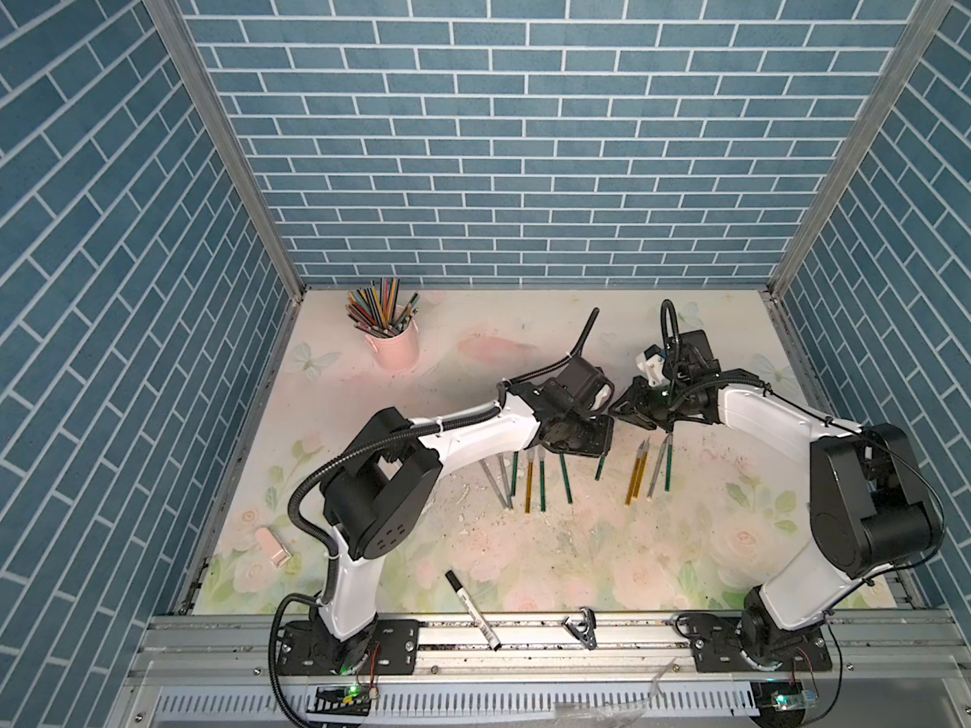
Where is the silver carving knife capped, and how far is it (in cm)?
(658, 472), 93.3 cm
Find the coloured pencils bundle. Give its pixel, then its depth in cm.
(373, 309), 100.3 cm
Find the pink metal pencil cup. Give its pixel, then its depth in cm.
(401, 353), 103.4 cm
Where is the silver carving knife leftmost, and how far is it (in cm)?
(500, 479), 92.4 cm
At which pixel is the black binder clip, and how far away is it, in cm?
(584, 632), 76.0 cm
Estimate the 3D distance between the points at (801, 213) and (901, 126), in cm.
26.0
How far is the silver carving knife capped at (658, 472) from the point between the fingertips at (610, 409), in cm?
14.6
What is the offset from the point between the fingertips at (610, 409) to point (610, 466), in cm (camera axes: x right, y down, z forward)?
0.4, 10.9, 1.4
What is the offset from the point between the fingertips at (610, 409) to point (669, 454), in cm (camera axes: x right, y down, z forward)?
11.7, 8.9, 2.7
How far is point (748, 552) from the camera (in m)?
0.84
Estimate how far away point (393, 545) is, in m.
0.52
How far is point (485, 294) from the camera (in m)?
1.22
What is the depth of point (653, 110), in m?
0.93
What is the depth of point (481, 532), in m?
0.86
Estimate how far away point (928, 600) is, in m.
0.83
